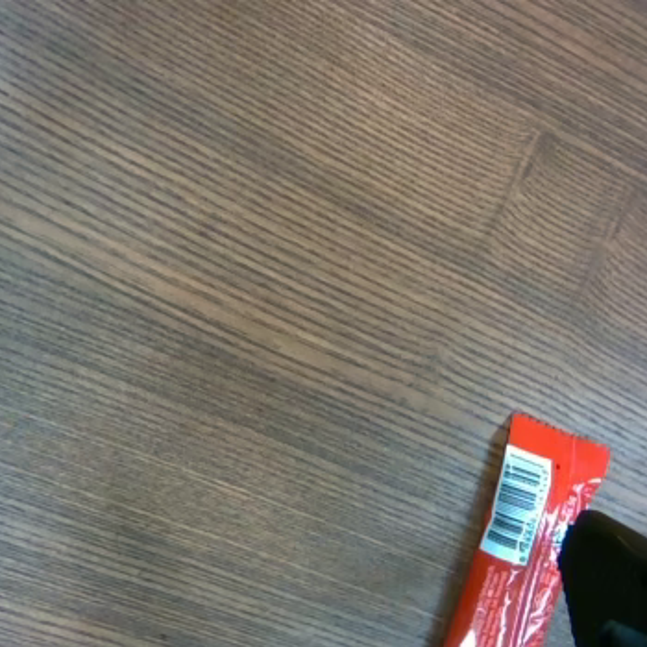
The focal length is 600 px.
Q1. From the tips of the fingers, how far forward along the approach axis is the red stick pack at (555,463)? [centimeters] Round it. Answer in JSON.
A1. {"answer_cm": 8}

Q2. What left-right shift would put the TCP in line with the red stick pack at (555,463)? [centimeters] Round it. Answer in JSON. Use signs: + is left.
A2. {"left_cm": -9}

